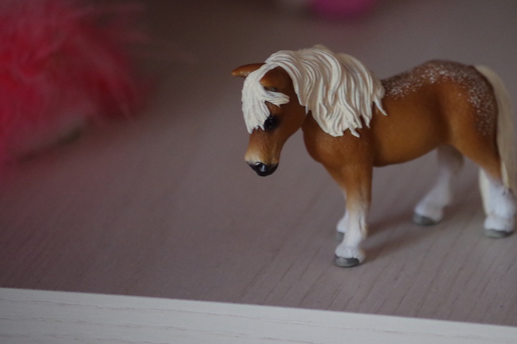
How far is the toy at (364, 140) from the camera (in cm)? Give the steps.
Opposite edges: (245, 159), (516, 161)
True size ~ 9.3 cm
Apparent size = sqrt((516 - 245)**2 + (161 - 159)**2) = 271 px
Focal length ~ 4130 px
Depth = focal length * true size / apparent size = 4130 * 9.3 / 271 = 141.7 cm
